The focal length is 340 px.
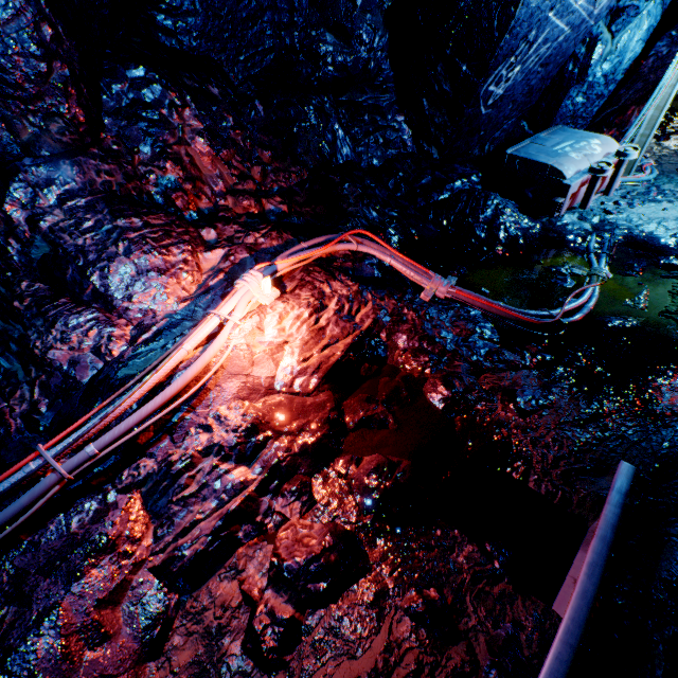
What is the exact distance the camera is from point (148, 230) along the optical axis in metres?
3.01

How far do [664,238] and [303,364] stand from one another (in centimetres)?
485

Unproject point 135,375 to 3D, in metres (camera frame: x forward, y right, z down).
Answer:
(2.51, -1.51, 0.27)

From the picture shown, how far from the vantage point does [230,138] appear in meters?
3.61

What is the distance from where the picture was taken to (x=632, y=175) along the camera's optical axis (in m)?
5.85

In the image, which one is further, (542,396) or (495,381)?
(495,381)

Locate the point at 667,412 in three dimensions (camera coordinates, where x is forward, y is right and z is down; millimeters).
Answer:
(2395, 2323, 520)

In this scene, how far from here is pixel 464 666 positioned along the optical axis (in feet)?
4.88

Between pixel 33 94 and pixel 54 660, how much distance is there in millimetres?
3663

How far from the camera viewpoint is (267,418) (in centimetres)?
251

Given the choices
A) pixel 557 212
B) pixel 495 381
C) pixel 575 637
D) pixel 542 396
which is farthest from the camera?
pixel 557 212

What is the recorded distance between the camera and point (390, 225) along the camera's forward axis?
173 inches

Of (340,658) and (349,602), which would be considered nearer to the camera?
(340,658)

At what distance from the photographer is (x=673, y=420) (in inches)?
92.5

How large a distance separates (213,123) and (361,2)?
2.08 meters

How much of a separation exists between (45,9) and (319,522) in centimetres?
397

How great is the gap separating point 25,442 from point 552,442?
3.60 meters

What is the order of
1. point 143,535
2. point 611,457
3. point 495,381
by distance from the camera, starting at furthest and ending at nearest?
point 495,381 → point 611,457 → point 143,535

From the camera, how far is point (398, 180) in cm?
507

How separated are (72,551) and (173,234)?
248 cm

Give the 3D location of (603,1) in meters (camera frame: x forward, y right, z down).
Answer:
(4.34, 3.39, -4.32)

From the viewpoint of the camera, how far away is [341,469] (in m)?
2.29
